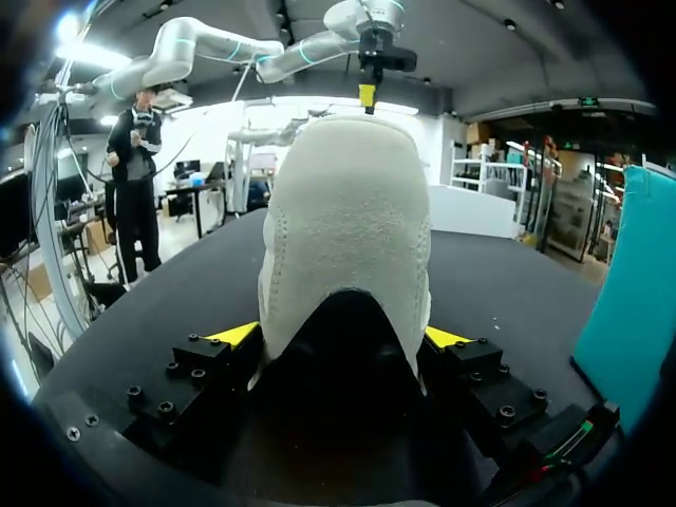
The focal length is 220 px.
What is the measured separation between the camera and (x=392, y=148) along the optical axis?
7.7 cm

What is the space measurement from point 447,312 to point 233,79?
5.63 m

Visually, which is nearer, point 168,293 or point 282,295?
point 282,295

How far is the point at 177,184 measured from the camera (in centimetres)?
158.5

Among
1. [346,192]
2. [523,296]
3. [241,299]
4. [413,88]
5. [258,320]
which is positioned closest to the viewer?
[346,192]

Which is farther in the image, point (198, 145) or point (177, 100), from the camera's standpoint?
point (198, 145)

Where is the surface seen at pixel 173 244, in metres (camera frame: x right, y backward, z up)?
(-2.167, -2.341, 0.061)

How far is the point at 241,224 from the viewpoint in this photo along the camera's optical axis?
411 millimetres

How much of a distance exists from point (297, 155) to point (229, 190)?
91.61 inches

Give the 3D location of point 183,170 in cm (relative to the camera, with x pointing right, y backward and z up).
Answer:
(-315.9, -351.1, 158.7)

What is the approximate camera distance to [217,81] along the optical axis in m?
3.44

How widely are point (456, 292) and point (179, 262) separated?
0.32 m

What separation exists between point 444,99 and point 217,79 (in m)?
5.23

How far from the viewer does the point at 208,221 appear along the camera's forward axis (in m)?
1.95

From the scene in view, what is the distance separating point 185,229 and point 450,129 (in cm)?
576.6

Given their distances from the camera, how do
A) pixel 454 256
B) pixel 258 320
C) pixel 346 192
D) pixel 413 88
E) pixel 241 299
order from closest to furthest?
1. pixel 346 192
2. pixel 258 320
3. pixel 241 299
4. pixel 454 256
5. pixel 413 88

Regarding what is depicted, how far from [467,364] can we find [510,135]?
561.7 centimetres

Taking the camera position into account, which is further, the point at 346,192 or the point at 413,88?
the point at 413,88

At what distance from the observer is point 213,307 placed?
15.6 cm

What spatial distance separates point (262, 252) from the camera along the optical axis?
0.28 meters

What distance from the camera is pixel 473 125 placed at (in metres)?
3.68

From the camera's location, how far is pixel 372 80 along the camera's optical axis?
30.5 cm

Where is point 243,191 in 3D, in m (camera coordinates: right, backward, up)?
(-0.959, -2.037, 0.572)
